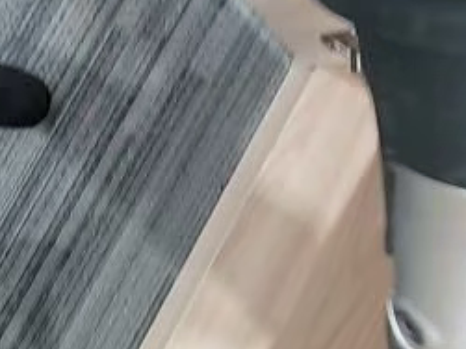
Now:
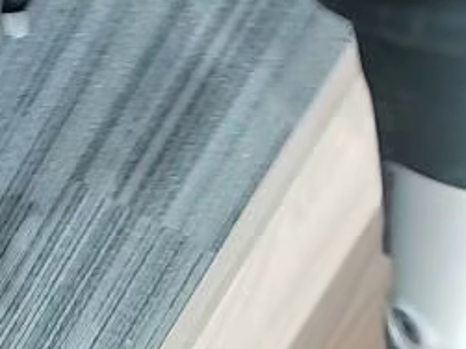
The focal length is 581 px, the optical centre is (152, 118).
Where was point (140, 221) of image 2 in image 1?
out of view
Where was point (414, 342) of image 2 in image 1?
on the gripper
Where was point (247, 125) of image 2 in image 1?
[124, 279]
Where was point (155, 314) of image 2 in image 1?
out of view
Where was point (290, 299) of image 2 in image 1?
out of view
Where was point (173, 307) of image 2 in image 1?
out of view
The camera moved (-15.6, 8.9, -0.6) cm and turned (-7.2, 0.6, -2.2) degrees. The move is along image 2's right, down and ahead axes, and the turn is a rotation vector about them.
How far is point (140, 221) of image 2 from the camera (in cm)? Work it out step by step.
In image 1: out of view, so can't triangulate
Depth by eye ≈ 67.8 cm
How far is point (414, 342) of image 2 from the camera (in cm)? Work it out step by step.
In image 1: it moves with the camera, so can't triangulate
Depth by eye ≈ 7.9 cm
